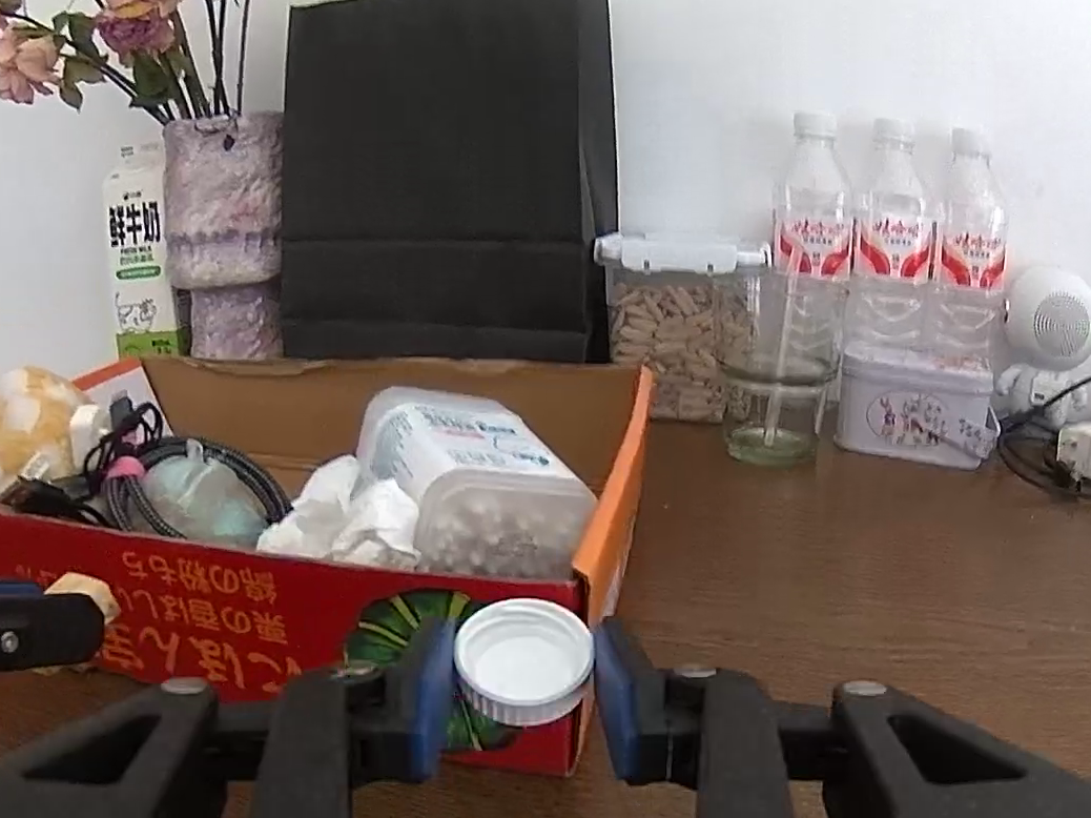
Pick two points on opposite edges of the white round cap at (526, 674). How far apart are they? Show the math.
True size ≈ 2.3 cm
Edges: (516, 600), (534, 727)
Size in pixels = √((534 − 516)² + (727 − 600)²) = 128 px
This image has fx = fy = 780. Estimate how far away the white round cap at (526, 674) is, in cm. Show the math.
Depth = focal length × true size / size in pixels = 780 × 2.3 / 128 = 14.0 cm
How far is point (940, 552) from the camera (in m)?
0.347
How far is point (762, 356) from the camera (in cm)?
47.4
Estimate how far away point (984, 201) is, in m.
0.485
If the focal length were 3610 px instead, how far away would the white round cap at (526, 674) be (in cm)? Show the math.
Depth = focal length × true size / size in pixels = 3610 × 2.3 / 128 = 64.9 cm
